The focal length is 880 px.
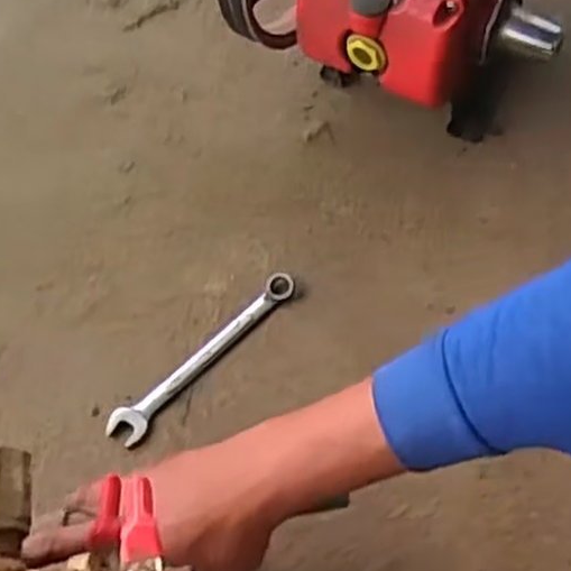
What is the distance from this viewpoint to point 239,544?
512 millimetres

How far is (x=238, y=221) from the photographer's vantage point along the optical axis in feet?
2.578

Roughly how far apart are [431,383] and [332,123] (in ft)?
1.361

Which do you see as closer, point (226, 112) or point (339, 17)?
point (339, 17)

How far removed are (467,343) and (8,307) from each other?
1.475 feet

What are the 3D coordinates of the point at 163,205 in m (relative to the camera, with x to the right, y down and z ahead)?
(-0.108, -0.072, 0.801)

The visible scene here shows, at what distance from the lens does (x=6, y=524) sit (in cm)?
36.9

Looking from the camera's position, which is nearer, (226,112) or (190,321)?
(190,321)

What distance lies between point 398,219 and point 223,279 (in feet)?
0.522

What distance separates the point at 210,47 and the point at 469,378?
0.551 m

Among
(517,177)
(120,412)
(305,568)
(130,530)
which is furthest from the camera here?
(517,177)

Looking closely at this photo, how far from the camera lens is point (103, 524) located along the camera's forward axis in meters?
0.397

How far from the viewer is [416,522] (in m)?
0.637

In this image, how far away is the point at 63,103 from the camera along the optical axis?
87.1cm

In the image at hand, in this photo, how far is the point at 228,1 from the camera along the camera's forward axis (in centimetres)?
74.3

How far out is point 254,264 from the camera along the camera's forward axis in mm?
759

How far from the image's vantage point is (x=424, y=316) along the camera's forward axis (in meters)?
0.724

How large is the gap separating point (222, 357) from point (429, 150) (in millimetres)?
267

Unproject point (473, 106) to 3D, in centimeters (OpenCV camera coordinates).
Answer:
(17.4, -16.6, 79.5)

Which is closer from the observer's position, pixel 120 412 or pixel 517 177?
pixel 120 412

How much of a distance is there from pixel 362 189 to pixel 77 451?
0.317 meters

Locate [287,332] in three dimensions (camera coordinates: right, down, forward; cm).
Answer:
(0.3, 3.7, 72.2)

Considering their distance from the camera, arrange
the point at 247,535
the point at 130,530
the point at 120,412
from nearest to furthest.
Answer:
1. the point at 130,530
2. the point at 247,535
3. the point at 120,412
